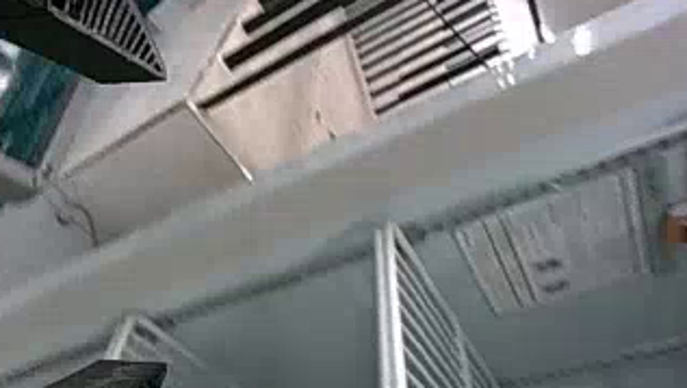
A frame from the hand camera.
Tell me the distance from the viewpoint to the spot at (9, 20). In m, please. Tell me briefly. The spot at (9, 20) is at a depth of 0.12 m.
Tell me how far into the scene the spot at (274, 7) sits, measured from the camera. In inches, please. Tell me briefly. Relative to the camera, the spot at (274, 7) sits at a depth of 70 in.
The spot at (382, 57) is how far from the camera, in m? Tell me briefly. The spot at (382, 57) is at a depth of 4.35 m.
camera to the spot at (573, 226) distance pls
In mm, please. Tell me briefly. The depth of the spot at (573, 226) is 389 mm.
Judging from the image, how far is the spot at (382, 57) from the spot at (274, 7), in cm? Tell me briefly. The distance separating the spot at (382, 57) and the spot at (274, 7) is roughly 271 cm.
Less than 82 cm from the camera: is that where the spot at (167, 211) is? No
